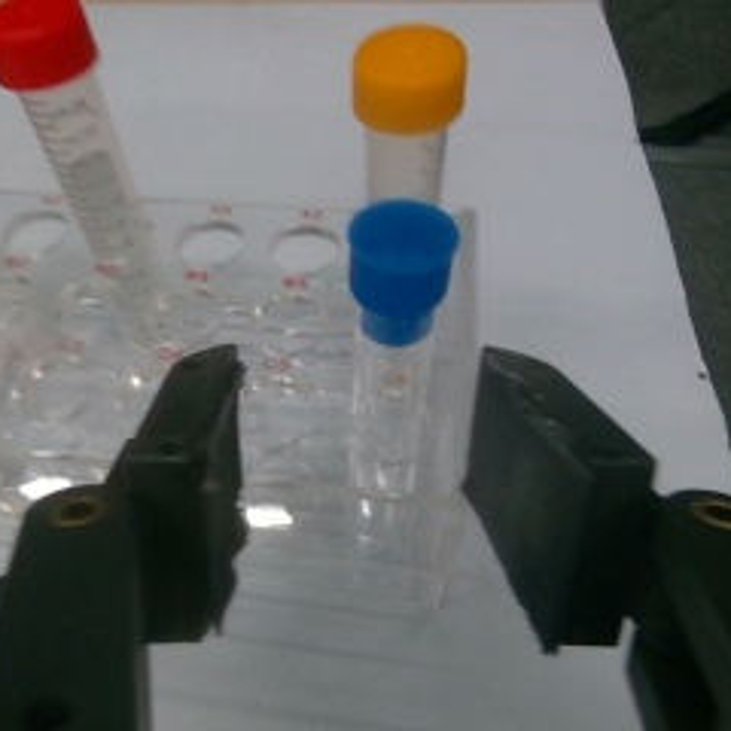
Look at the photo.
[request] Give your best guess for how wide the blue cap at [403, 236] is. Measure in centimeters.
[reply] 1.4
